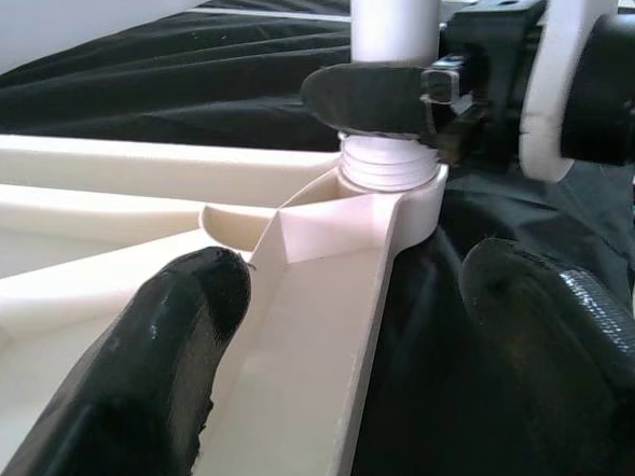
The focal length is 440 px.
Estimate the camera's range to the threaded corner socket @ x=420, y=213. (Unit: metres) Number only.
0.237

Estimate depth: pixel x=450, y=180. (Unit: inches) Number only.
12.4

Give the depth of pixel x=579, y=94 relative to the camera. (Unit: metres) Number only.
0.133

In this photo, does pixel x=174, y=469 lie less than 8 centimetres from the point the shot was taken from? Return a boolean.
true

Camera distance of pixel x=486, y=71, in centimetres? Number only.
15.0

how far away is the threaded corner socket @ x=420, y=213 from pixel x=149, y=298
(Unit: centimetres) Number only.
18.8

